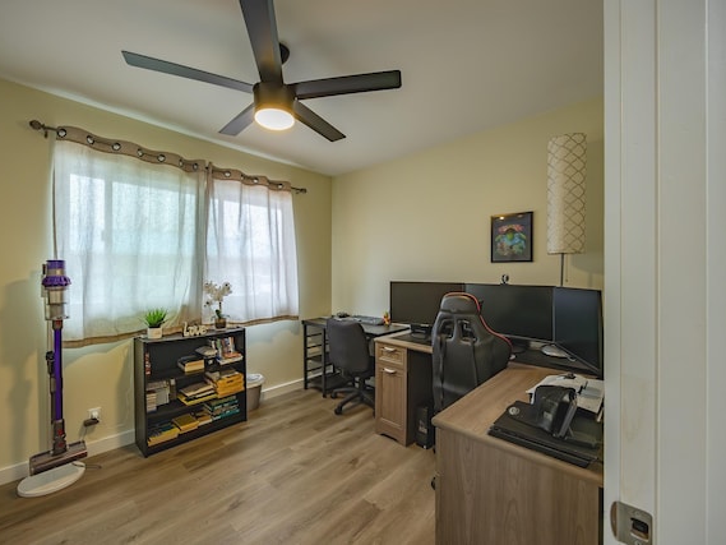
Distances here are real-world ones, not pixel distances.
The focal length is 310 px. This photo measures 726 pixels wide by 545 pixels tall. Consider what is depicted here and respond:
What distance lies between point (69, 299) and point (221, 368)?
1.26m

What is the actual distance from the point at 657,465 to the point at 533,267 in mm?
2236

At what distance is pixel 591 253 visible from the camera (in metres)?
2.23

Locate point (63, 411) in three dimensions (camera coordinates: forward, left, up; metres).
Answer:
(2.08, 2.12, -0.98)

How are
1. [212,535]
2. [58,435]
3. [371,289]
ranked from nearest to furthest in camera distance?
[212,535], [58,435], [371,289]

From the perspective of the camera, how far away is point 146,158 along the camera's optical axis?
2.42 m

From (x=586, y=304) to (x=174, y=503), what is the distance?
251 cm

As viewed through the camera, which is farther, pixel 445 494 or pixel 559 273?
pixel 559 273

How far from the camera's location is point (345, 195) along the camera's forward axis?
12.8 feet

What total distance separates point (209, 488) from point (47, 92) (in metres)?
2.91

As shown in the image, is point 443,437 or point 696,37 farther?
point 443,437

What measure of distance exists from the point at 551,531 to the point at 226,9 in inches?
95.7

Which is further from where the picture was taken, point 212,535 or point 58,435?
point 58,435

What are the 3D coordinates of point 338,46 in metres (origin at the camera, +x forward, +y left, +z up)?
(1.67, 0.14, 1.24)

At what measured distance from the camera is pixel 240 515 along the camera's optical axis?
173cm

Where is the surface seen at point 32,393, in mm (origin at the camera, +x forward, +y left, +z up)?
(2007, 2265, -829)

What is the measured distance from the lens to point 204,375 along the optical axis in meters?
2.72

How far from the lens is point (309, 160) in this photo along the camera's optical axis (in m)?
3.38

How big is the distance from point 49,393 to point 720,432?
10.5 ft

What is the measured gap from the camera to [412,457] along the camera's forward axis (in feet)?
7.56

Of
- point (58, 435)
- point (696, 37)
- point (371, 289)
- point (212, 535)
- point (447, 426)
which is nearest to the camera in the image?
point (696, 37)

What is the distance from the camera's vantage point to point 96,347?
7.41ft

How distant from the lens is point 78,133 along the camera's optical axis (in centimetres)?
210
